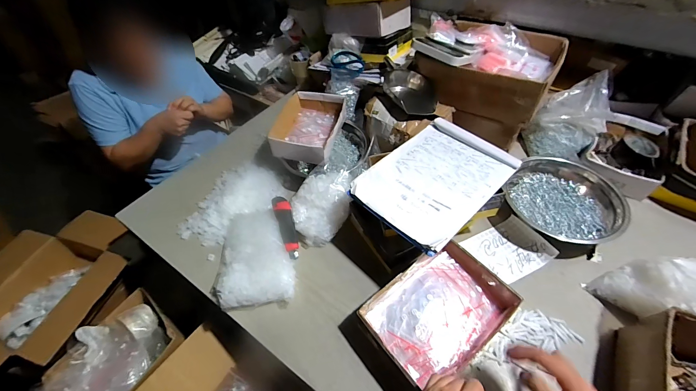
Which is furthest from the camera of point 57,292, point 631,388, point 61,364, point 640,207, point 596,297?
point 57,292

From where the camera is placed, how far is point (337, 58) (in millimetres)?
940

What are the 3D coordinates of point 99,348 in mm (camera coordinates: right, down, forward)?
(-686, 422, 817)

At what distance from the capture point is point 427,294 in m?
0.56

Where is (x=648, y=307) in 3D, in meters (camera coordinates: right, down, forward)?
(0.531, 0.197, 0.522)

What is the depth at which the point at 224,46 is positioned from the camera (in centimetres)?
132.5

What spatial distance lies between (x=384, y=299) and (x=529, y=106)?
1.813ft

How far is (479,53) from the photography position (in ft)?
2.54

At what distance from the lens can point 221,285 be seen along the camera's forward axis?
23.94 inches

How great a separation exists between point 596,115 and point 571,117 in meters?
0.05

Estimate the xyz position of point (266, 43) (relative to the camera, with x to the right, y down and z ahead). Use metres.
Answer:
(-0.343, -0.642, 1.247)

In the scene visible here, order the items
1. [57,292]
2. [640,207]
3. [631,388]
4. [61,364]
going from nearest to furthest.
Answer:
[631,388], [640,207], [61,364], [57,292]

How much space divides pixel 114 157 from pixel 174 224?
1.345 feet

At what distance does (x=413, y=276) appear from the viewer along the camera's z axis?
23.29 inches

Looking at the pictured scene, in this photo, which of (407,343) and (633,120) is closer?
(407,343)

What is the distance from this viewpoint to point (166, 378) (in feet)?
2.13

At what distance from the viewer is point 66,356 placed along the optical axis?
80.3 centimetres

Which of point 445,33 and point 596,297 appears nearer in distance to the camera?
point 596,297

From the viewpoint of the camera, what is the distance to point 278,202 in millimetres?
690

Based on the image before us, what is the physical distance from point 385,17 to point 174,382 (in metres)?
1.07

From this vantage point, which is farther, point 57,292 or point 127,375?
point 57,292

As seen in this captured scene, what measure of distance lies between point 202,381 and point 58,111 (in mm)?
1640

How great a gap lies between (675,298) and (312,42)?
116.1cm
